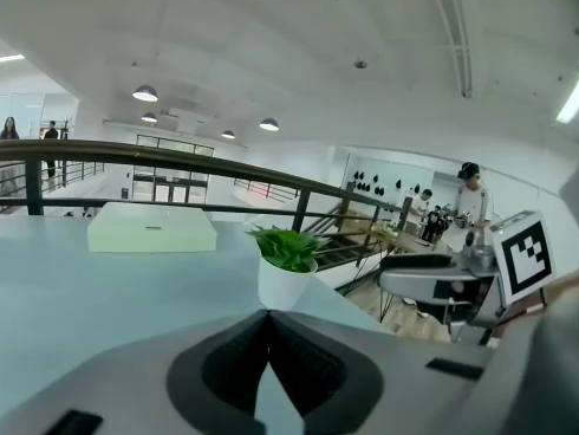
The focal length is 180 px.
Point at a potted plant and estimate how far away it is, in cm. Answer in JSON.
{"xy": [288, 266], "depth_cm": 29.4}
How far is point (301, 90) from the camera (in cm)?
392.8
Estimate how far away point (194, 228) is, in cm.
45.1
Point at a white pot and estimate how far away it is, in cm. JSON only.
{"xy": [280, 289], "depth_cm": 28.8}
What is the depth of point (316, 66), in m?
2.944
